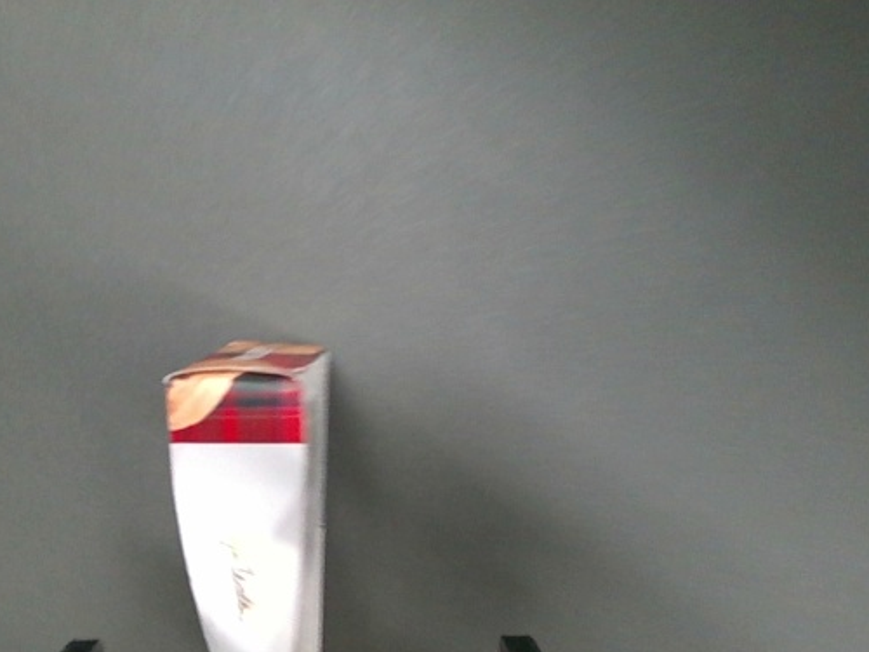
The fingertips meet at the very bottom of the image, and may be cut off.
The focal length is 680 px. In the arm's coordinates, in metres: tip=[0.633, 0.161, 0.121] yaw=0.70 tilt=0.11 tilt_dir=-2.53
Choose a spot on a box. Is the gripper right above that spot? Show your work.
Box: pixel (247, 572)
Going straight down, the gripper lands at: (348, 505)
Error right in the picture ≈ -0.020 m
Error up in the picture ≈ 0.005 m (measured parallel to the ground, though from here the point appears below the landing spot)
Picture right, in the arm's axes = (cos(yaw), sin(yaw)) = (cos(0.70), sin(0.70)) = (0.765, 0.644)
Picture up, in the arm's axes = (-sin(yaw), cos(yaw)) = (-0.644, 0.765)
Move = error right × picture right + error up × picture up = -0.020 × (0.765, 0.644) + 0.005 × (-0.644, 0.765) = (-0.019, -0.009) m
New position = tip + move = (0.633, 0.161) + (-0.019, -0.009) = (0.614, 0.152) m
Distance to move = √((-0.019)² + (-0.009)²) = 0.021 m
Lined up (within 0.02 m)? 0.021 ≥ 0.02, so no
